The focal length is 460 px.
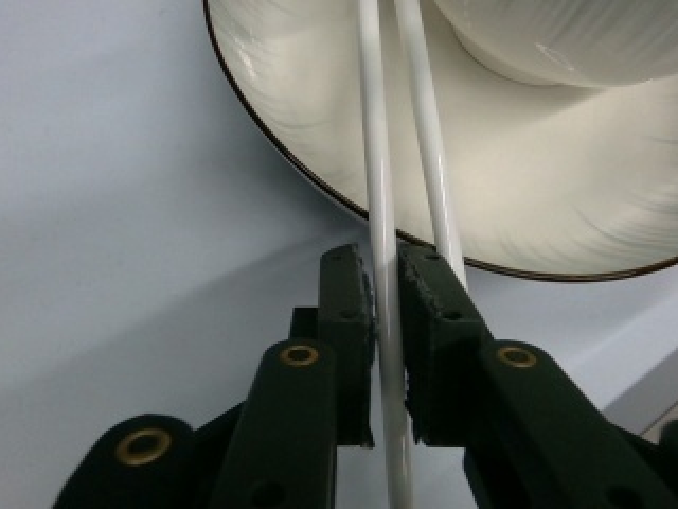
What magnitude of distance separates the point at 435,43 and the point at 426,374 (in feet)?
0.423

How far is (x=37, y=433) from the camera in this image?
0.113 meters

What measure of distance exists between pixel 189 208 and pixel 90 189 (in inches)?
1.17

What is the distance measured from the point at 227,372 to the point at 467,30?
11.2 centimetres

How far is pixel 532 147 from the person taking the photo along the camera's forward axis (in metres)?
0.152

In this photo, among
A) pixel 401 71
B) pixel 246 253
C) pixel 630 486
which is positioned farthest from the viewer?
pixel 401 71

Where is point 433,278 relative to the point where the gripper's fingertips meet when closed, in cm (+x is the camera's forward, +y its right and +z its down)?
(-3.0, 0.7, -0.3)

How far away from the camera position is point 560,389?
0.061 meters

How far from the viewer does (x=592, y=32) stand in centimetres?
10.6

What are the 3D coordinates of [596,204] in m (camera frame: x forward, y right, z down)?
(0.144, 0.081, -0.016)

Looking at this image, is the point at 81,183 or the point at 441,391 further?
the point at 81,183

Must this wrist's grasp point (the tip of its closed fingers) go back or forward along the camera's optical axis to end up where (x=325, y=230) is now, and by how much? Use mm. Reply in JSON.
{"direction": "forward", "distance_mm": 29}

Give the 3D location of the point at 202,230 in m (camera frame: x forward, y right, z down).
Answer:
(0.137, -0.041, -0.007)

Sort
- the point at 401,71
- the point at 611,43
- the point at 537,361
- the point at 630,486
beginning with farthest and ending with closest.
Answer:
the point at 401,71
the point at 611,43
the point at 537,361
the point at 630,486

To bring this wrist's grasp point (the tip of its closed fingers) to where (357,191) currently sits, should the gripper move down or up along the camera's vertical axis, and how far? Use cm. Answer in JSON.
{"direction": "up", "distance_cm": 2.5}

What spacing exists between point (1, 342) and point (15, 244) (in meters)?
0.027

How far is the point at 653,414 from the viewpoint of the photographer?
13.4 cm

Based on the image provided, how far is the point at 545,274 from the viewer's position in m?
0.112

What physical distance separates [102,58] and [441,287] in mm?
141

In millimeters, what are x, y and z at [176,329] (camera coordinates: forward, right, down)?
(126, -45, 21)

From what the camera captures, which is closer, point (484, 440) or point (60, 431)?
point (484, 440)

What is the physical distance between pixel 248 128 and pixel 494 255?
87 mm

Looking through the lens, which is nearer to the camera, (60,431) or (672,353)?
(60,431)

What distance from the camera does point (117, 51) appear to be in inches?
6.09

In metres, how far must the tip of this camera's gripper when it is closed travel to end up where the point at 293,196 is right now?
0.047

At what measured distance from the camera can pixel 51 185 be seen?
0.136 metres

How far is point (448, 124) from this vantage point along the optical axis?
151mm
